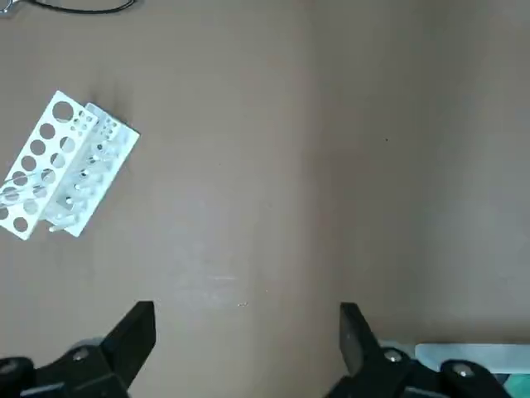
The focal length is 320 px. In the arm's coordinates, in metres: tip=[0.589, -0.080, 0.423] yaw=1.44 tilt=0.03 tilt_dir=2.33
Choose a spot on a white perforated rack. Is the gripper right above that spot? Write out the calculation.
White perforated rack: pixel (66, 165)
Where the gripper would land: (260, 208)
Gap right in the image ≈ -0.282 m
Gap up in the image ≈ 0.076 m
Image right, in the arm's axes = (cos(yaw), sin(yaw)) = (cos(1.44), sin(1.44)) = (0.130, 0.991)
Image up, in the arm's axes = (-sin(yaw), cos(yaw)) = (-0.991, 0.130)
Move = gap right · image right + gap up · image up = -0.282 · (0.130, 0.991) + 0.076 · (-0.991, 0.130) = (-0.112, -0.270) m
Goal = tip + move = (0.589, -0.080) + (-0.112, -0.270) = (0.477, -0.350) m
Distance to move = √((-0.112)² + (-0.270)²) = 0.292 m
Lined up (within 0.02 m)? 0.292 ≥ 0.02, so no
